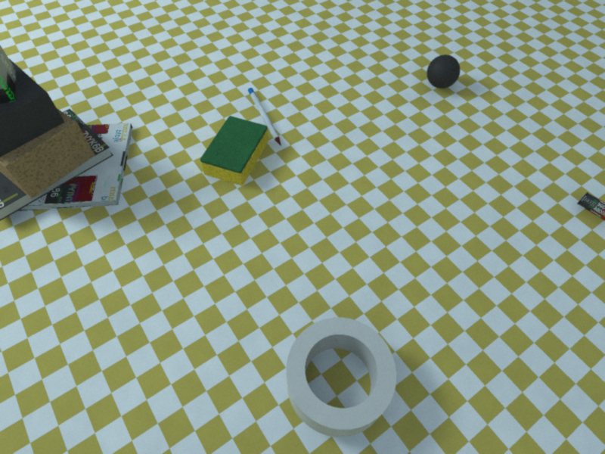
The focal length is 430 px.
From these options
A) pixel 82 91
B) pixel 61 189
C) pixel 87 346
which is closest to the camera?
pixel 87 346

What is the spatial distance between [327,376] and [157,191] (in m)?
0.361

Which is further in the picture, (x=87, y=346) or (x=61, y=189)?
(x=61, y=189)

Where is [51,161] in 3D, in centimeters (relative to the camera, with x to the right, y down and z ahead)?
(-34.1, -8.9, 58.0)

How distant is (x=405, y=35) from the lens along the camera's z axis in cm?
87.2

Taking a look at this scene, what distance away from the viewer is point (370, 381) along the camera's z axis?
486mm

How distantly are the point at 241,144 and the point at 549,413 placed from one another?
1.709 feet

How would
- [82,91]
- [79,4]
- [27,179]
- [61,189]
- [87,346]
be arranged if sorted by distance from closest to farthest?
1. [87,346]
2. [27,179]
3. [61,189]
4. [82,91]
5. [79,4]

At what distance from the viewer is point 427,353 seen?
1.659 feet

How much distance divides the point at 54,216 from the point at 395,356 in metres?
0.502

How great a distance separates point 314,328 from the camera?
1.545 ft

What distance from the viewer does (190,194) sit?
0.633m

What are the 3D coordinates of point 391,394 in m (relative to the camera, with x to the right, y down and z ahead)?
(0.090, 0.170, 0.433)

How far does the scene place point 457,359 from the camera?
50.3 centimetres

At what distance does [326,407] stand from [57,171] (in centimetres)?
47.8

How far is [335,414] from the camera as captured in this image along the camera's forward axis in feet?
1.384

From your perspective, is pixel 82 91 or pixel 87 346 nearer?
pixel 87 346

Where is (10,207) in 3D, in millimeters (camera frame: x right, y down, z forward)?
(-401, -27, 589)

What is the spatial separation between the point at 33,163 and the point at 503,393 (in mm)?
644

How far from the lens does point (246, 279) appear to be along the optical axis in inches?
21.90

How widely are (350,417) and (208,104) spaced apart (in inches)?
21.97

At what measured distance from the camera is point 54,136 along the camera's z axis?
56.4 centimetres
